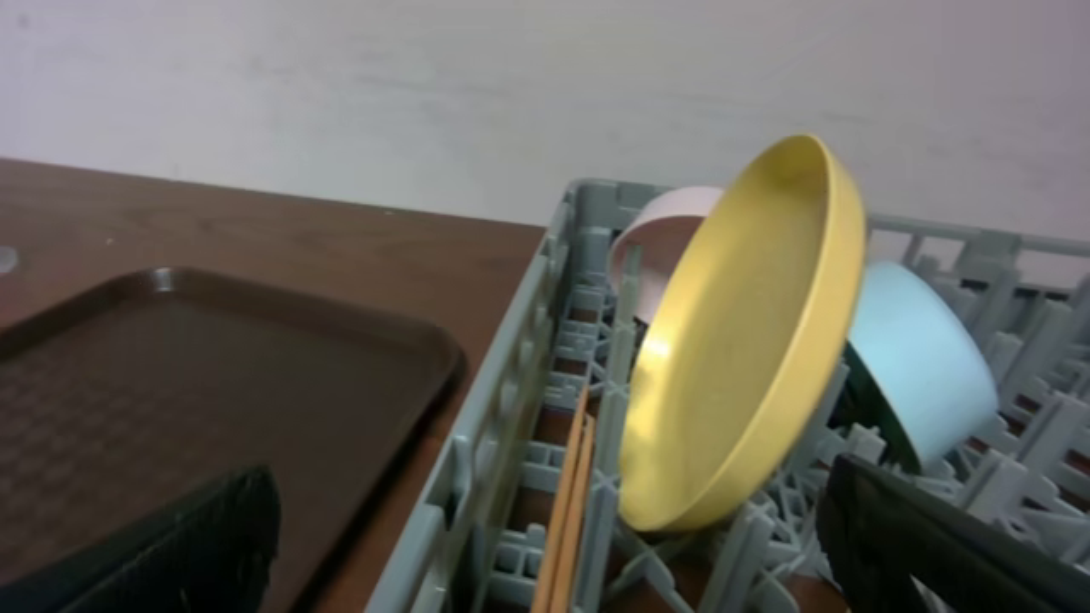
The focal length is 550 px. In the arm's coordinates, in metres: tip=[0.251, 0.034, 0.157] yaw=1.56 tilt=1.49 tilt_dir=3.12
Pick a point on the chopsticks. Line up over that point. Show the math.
Chopsticks: at (571, 509)
Going straight down, the gripper lands: below the image
Offset right in the image ≈ 0.022 m
Offset up in the image ≈ 0.124 m
Image right, in the arm's axes = (cos(yaw), sin(yaw)) = (cos(1.56), sin(1.56)) = (0.011, 1.000)
Image up, in the arm's axes = (-sin(yaw), cos(yaw)) = (-1.000, 0.011)
Move = offset right × image right + offset up × image up = 0.022 × (0.011, 1.000) + 0.124 × (-1.000, 0.011) = (-0.124, 0.023) m
Target = tip + move = (0.251, 0.034) + (-0.124, 0.023) = (0.127, 0.057) m
Distance to move = √((-0.124)² + 0.023²) = 0.126 m
Lined up to begin with (within 0.02 m)? 0.126 ≥ 0.02, so no
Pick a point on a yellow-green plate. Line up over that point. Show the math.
Yellow-green plate: at (740, 341)
Going straight down, the gripper lands: below the image
Offset right in the image ≈ 0.101 m
Offset up in the image ≈ 0.164 m
Image right, in the arm's axes = (cos(yaw), sin(yaw)) = (cos(1.56), sin(1.56)) = (0.011, 1.000)
Image up, in the arm's axes = (-sin(yaw), cos(yaw)) = (-1.000, 0.011)
Move = offset right × image right + offset up × image up = 0.101 × (0.011, 1.000) + 0.164 × (-1.000, 0.011) = (-0.163, 0.103) m
Target = tip + move = (0.251, 0.034) + (-0.163, 0.103) = (0.088, 0.137) m
Distance to move = √((-0.163)² + 0.103²) = 0.193 m
Lined up to begin with (within 0.02 m)? 0.193 ≥ 0.02, so no
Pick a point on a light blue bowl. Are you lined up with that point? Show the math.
Light blue bowl: at (922, 368)
Going straight down, the gripper lands: below the image
Offset right in the image ≈ 0.184 m
Offset up in the image ≈ 0.147 m
Image right, in the arm's axes = (cos(yaw), sin(yaw)) = (cos(1.56), sin(1.56)) = (0.011, 1.000)
Image up, in the arm's axes = (-sin(yaw), cos(yaw)) = (-1.000, 0.011)
Move = offset right × image right + offset up × image up = 0.184 × (0.011, 1.000) + 0.147 × (-1.000, 0.011) = (-0.145, 0.186) m
Target = tip + move = (0.251, 0.034) + (-0.145, 0.186) = (0.106, 0.220) m
Distance to move = √((-0.145)² + 0.186²) = 0.236 m
Lined up (within 0.02 m)? 0.236 ≥ 0.02, so no
